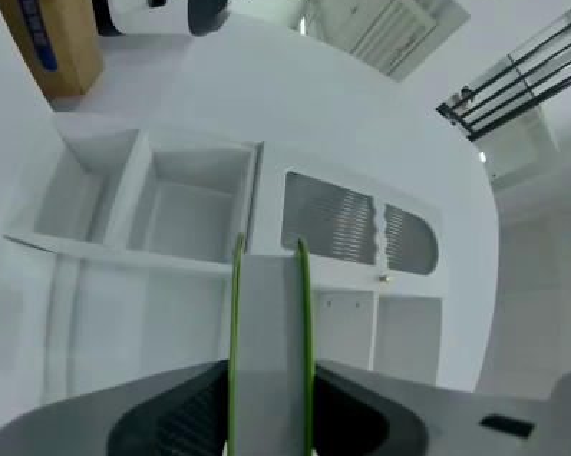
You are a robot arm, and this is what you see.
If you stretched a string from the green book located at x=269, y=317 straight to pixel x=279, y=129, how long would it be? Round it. Best guess: 89 centimeters.
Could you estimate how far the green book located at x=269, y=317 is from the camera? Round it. It's roughly 9 centimeters from the lens.
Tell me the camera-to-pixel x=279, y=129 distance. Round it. It's about 86 centimeters away.
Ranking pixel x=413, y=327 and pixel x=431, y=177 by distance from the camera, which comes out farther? Pixel x=431, y=177 is further away.
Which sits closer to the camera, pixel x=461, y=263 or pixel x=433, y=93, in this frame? Pixel x=461, y=263 is nearer.
